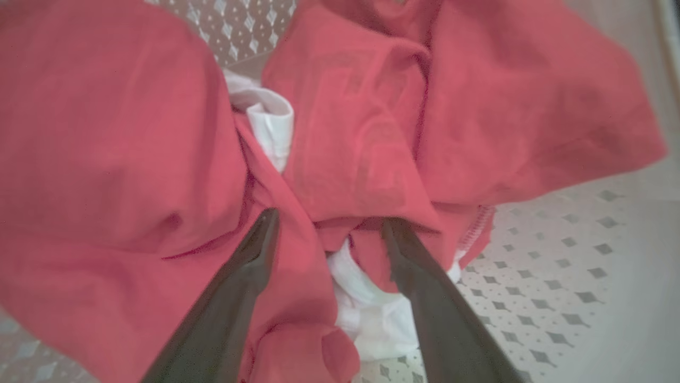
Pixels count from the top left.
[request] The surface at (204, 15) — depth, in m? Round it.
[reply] Roughly 0.11 m.
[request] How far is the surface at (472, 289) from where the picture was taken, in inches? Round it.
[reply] 6 in or so.
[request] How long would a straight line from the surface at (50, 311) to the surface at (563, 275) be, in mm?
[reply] About 246 mm apart.
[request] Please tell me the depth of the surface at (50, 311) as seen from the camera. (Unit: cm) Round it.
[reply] Estimated at 11 cm.
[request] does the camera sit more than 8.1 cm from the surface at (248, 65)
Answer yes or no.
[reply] yes
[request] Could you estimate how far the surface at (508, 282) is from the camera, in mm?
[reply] Estimated at 151 mm.
